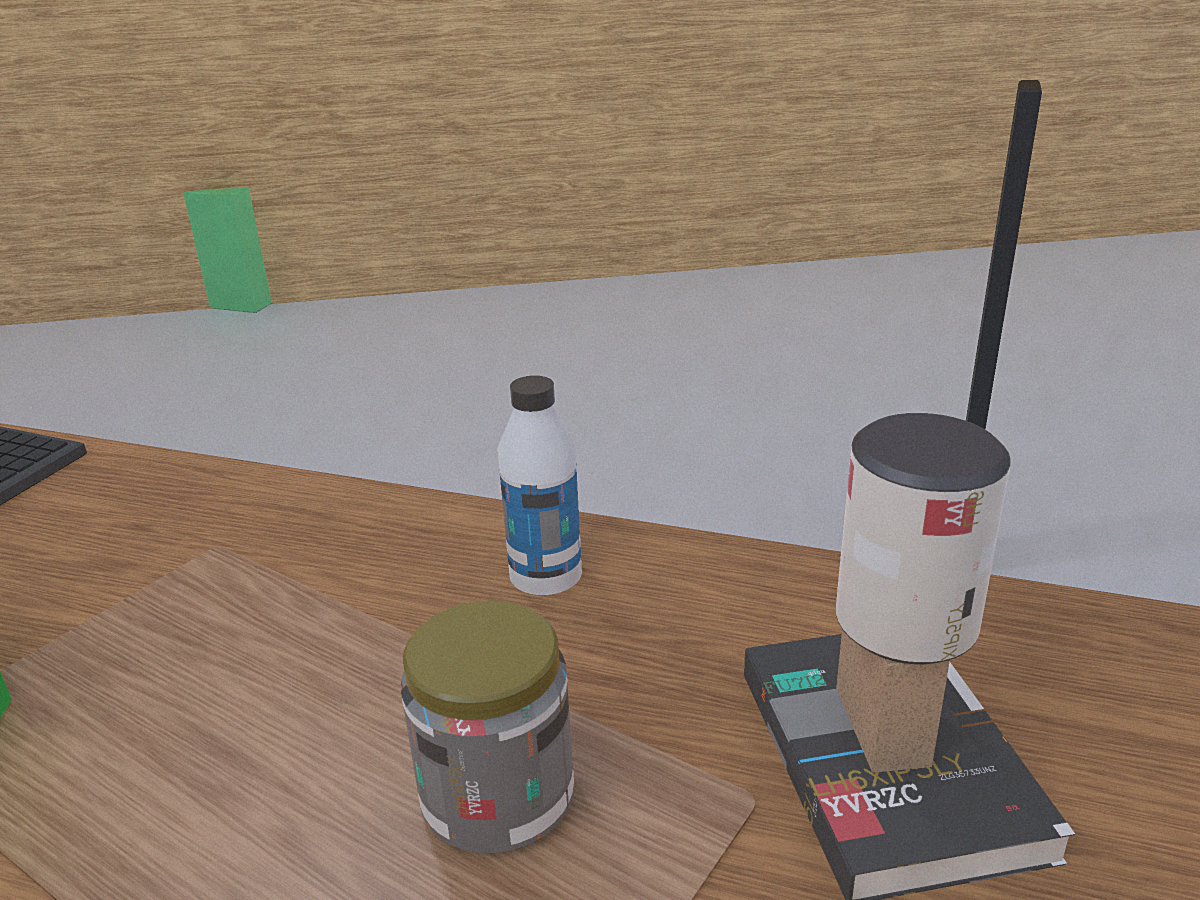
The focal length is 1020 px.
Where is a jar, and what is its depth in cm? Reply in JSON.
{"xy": [488, 725], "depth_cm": 49.8}
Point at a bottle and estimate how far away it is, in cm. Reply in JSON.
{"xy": [539, 492], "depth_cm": 70.3}
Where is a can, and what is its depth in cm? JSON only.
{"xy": [920, 535], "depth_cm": 47.8}
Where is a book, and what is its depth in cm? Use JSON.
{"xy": [907, 809], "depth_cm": 53.4}
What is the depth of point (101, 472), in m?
0.929
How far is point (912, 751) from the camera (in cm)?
55.1
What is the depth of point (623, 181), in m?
3.234
